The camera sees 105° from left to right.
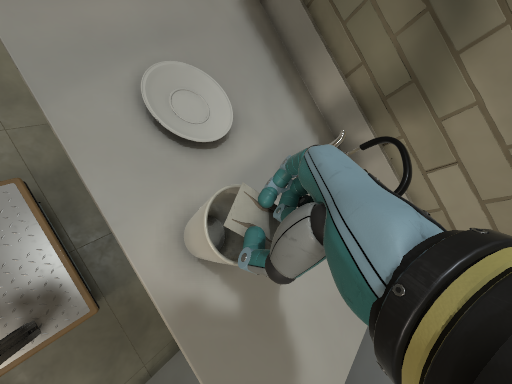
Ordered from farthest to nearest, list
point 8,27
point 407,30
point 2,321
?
point 2,321, point 407,30, point 8,27

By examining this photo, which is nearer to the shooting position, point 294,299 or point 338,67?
point 294,299

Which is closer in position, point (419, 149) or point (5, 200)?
point (419, 149)

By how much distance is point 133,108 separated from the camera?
0.290m

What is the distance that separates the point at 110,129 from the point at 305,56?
536mm

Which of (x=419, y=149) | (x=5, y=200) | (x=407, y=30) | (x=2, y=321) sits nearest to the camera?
(x=407, y=30)

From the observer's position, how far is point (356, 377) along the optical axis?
1.433 ft

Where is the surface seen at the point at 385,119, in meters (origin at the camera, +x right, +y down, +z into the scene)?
(0.331, -0.185, 0.508)

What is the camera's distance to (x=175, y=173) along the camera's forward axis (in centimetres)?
29.7

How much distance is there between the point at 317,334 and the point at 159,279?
29.2cm

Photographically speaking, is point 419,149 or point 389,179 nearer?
point 419,149

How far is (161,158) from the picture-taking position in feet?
0.957

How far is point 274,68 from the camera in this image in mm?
525

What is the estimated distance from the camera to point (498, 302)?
0.042 metres

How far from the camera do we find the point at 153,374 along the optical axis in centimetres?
87.0

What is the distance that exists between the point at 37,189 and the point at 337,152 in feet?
3.964

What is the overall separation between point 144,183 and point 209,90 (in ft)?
0.684

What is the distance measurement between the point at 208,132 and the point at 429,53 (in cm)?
48.4

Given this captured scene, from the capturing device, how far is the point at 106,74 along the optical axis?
0.930 feet

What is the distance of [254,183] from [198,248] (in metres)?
0.186

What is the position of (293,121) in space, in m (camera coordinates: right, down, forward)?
(0.095, -0.179, 0.503)

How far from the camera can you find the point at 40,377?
703 millimetres

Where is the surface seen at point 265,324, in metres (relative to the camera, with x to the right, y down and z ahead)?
(0.015, 0.204, 0.306)
